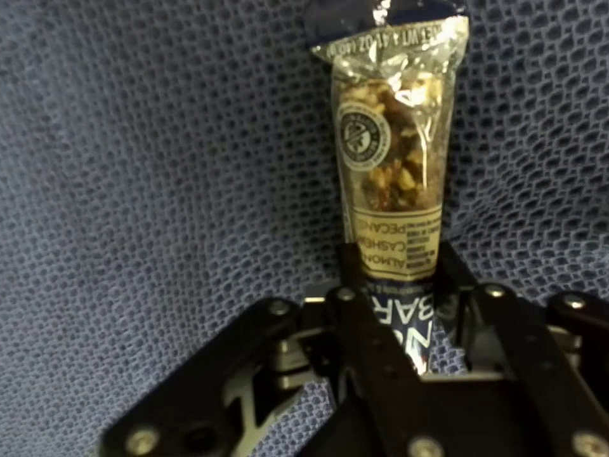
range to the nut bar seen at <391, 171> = 137 mm
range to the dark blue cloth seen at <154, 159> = 167 mm
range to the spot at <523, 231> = 157 mm
